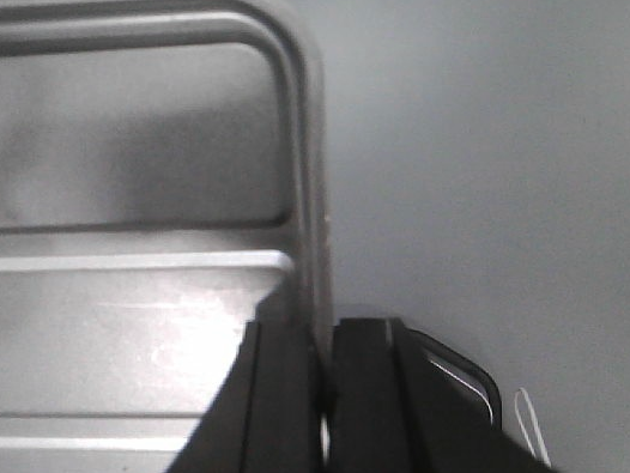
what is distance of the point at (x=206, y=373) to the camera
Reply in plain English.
Roughly 5.7 inches.
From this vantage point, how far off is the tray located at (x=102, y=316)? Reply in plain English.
Estimated at 5.5 inches.
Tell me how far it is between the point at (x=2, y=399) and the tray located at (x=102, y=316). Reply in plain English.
About 1.4 inches.
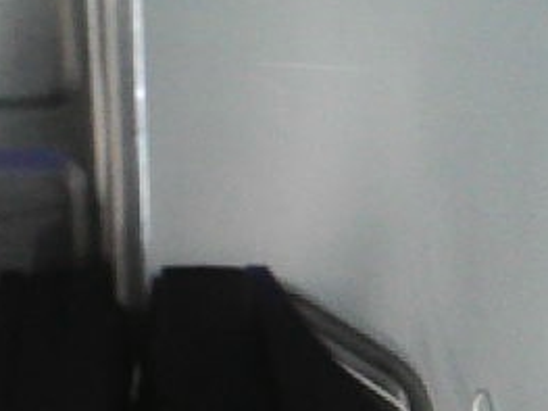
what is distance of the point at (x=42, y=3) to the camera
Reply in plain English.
Roughly 4.7 inches.
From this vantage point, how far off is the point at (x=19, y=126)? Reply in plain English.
Estimated at 4.8 inches.
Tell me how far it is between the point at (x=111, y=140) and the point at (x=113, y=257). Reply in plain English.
About 0.6 inches.
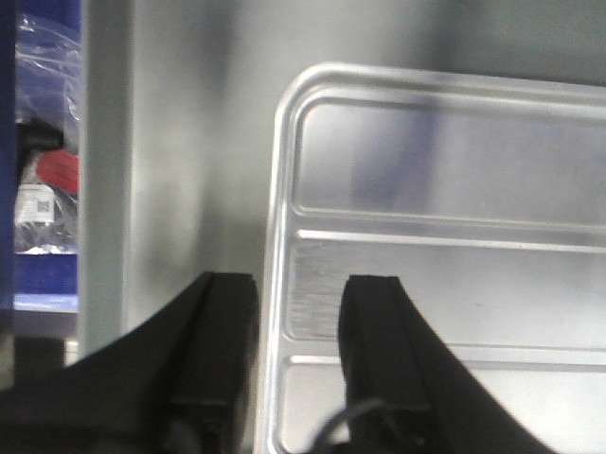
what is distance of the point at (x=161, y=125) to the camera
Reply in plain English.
Roughly 6.4 inches.
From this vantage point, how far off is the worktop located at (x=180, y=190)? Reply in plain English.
Estimated at 6.5 inches.
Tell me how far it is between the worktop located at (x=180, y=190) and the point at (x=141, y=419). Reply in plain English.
About 4.3 inches.
